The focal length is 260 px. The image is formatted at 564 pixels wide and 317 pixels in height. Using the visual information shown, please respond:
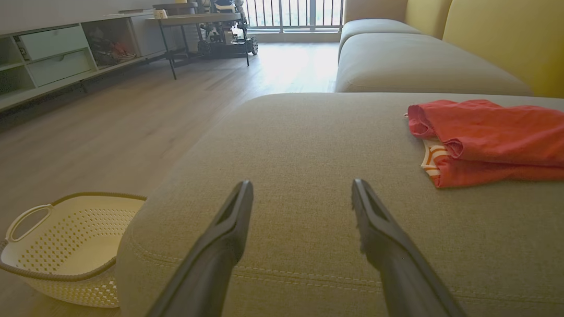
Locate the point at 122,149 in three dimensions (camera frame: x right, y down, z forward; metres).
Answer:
(-0.749, -0.040, 1.242)

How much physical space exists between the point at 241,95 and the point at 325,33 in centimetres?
244.4

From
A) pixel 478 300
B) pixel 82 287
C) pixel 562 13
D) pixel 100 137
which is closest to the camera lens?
pixel 478 300

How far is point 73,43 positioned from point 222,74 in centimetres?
103.9

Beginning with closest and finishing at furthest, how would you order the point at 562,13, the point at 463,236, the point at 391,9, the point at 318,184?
the point at 463,236 → the point at 318,184 → the point at 562,13 → the point at 391,9

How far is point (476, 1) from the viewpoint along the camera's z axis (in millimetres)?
1128

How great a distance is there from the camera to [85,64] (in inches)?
73.45

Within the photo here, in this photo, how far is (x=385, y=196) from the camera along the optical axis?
270 millimetres

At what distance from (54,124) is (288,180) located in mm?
1854

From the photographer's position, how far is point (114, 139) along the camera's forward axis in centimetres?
134.1

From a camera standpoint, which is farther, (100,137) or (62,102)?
(62,102)

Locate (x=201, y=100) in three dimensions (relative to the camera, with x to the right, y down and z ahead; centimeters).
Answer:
(-53.7, -38.8, 176.7)

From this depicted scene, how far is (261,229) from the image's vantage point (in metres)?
0.260

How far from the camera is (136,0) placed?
265.4 centimetres

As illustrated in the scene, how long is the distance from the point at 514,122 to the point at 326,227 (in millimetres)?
269

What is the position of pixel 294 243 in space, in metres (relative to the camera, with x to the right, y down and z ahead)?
(0.012, 0.083, 0.246)

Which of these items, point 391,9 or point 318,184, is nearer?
point 318,184

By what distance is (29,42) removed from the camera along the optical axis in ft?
4.865

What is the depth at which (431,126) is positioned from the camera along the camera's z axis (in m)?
0.317

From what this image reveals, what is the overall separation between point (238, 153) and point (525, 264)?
34.1 cm

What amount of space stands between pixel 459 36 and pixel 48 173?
206.0 cm

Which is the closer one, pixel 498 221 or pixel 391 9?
pixel 498 221

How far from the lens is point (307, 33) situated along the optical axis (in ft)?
12.210
